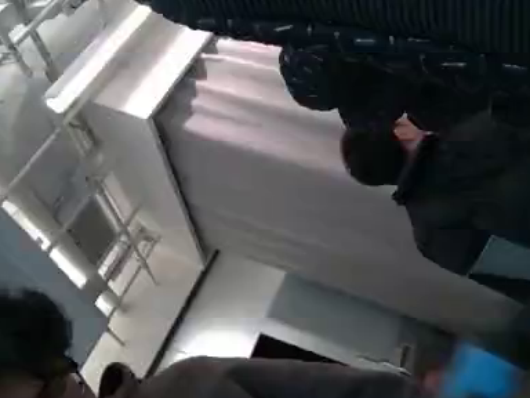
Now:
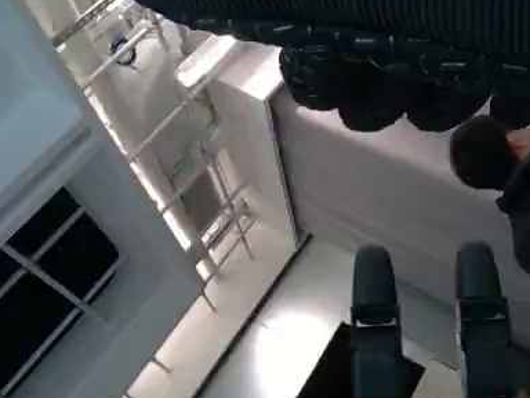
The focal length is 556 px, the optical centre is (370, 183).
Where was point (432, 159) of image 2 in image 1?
[330, 160]
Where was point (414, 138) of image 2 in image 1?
[309, 141]
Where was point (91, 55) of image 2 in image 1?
out of view
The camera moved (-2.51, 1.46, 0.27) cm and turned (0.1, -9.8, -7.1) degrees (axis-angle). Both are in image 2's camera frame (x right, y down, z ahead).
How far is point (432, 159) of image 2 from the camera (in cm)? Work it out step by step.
Match in image 1: (330, 160)
Lens distortion: small
Without the rotation = (330, 160) rotated by (-0.1, 9.8, 7.1) degrees = (428, 162)
Disparity in x = 428 − 432 = -4 px, too small to triangulate
Estimated depth ≈ 305.7 cm
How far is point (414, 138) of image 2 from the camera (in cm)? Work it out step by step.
Match in image 1: (309, 141)
Lens distortion: small
Without the rotation = (309, 141) rotated by (-0.1, 9.8, 7.1) degrees = (410, 141)
Disparity in x = 410 − 414 = -4 px, too small to triangulate
Estimated depth ≈ 312.3 cm
